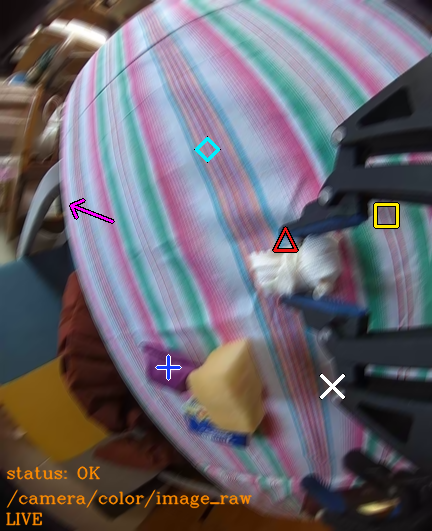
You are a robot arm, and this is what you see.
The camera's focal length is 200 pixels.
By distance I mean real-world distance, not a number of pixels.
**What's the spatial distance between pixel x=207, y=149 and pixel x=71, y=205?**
The straight-line distance between pixel x=207, y=149 and pixel x=71, y=205 is 0.22 m.

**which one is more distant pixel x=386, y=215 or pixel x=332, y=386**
Given pixel x=386, y=215 and pixel x=332, y=386, the farther one from the lens is pixel x=332, y=386.

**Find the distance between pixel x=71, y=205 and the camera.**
Relative to the camera, pixel x=71, y=205 sits at a depth of 0.21 m.

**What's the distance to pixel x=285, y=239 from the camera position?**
Measured from the camera, pixel x=285, y=239 is 0.13 m away.

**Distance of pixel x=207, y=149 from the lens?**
The range from the camera to pixel x=207, y=149 is 0.13 m.

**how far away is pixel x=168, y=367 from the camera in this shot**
Pixel x=168, y=367 appears at a camera distance of 0.16 m.

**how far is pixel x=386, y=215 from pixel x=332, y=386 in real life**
The Euclidean distance from pixel x=332, y=386 to pixel x=386, y=215 measures 0.14 m.

